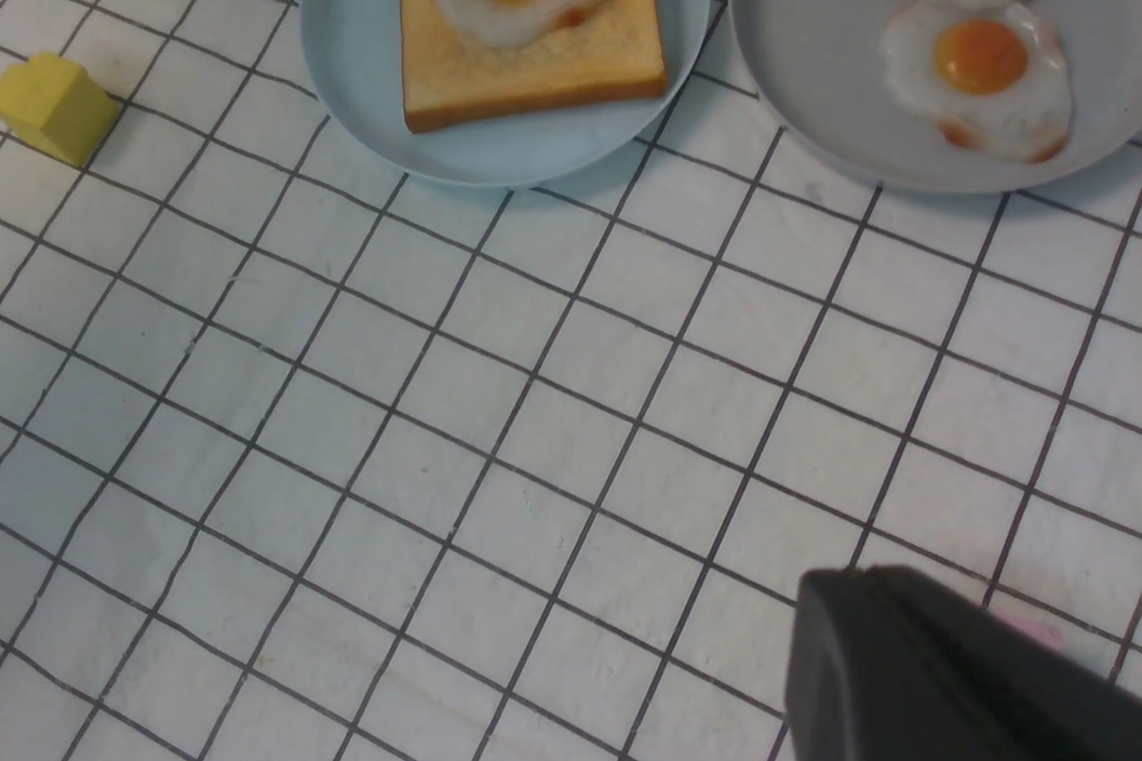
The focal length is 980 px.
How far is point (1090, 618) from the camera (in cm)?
36.0
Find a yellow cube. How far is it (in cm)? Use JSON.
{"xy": [54, 106], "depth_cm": 44.6}
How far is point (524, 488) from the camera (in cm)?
40.2
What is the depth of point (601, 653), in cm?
38.0
